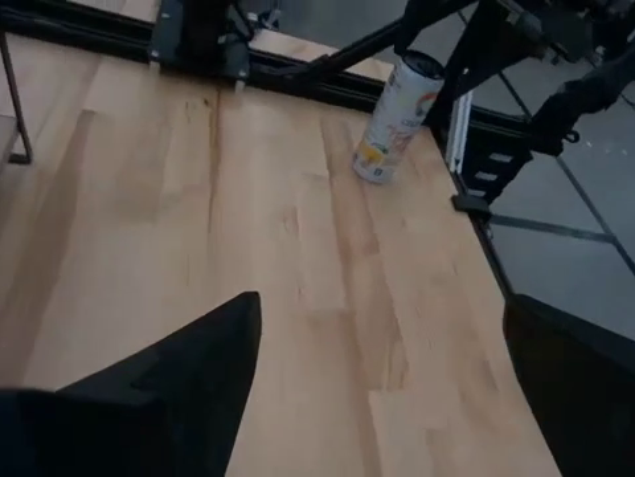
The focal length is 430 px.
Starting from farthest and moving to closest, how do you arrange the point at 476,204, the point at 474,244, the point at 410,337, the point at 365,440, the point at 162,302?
the point at 476,204, the point at 474,244, the point at 410,337, the point at 162,302, the point at 365,440

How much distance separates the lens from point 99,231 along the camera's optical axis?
0.396m

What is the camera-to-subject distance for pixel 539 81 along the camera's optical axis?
339.2 cm

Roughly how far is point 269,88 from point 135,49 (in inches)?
6.86

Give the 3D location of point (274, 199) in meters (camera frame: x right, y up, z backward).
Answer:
(-0.047, 0.043, -0.485)

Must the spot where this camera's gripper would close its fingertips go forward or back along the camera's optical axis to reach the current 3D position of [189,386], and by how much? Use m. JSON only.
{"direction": "back", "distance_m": 0.041}

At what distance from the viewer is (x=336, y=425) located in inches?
13.36

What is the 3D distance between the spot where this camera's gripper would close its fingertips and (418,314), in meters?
0.345

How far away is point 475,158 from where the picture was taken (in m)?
0.748

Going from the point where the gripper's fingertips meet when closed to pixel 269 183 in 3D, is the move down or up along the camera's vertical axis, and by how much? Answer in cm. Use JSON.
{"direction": "up", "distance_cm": 8.3}

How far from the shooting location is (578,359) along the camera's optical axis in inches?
2.98

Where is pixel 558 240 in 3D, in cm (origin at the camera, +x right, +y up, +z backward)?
(123.6, -1.0, -208.5)

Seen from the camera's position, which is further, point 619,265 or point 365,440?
point 619,265

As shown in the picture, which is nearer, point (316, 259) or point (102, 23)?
point (316, 259)

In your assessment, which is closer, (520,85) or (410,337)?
(410,337)

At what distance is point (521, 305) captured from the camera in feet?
0.319

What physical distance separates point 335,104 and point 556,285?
165.4cm

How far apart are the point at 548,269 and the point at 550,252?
136mm

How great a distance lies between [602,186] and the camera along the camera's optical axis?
8.583 ft

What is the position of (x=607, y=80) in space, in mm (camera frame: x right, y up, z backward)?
(465, 254, -645)

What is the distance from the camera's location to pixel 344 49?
0.600 metres

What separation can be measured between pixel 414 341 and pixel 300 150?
0.283 meters

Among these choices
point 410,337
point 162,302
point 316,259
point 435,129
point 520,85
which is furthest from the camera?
point 520,85

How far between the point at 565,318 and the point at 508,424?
0.358m

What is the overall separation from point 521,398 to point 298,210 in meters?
0.304

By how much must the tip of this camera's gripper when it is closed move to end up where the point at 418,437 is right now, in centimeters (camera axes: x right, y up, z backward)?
(6.5, -14.7, -24.2)

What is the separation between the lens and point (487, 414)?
38.3 centimetres
